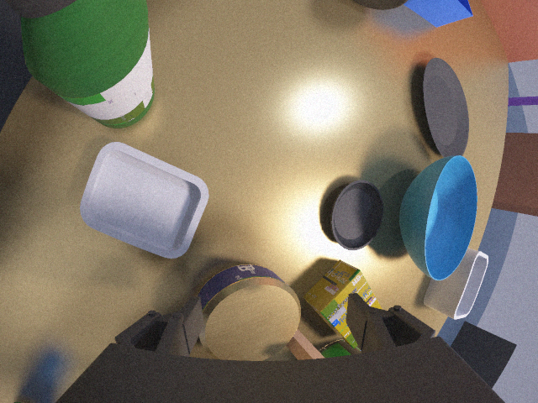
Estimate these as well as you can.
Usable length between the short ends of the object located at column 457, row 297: 0.102 m
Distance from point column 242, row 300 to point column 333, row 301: 0.087 m
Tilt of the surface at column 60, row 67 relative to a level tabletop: 66°
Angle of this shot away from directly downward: 24°
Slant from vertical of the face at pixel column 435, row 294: 0°
